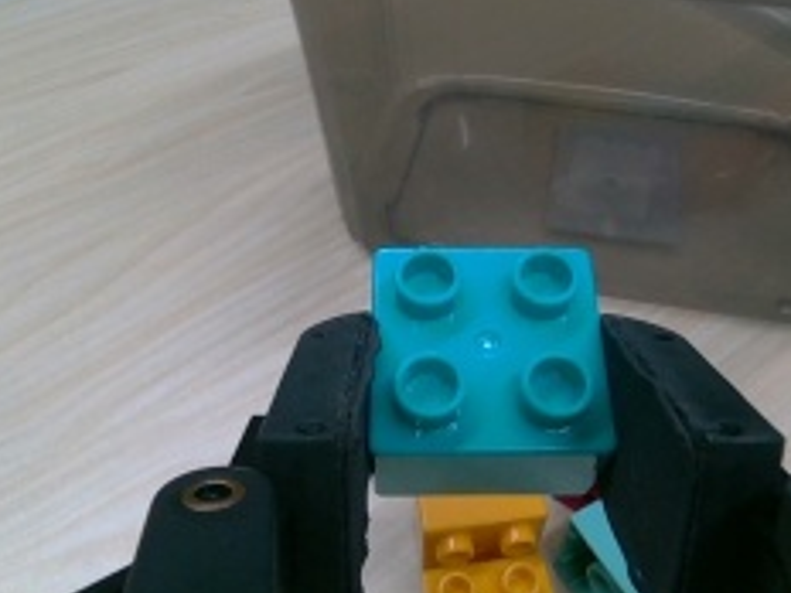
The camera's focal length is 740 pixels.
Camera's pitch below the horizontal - 48 deg
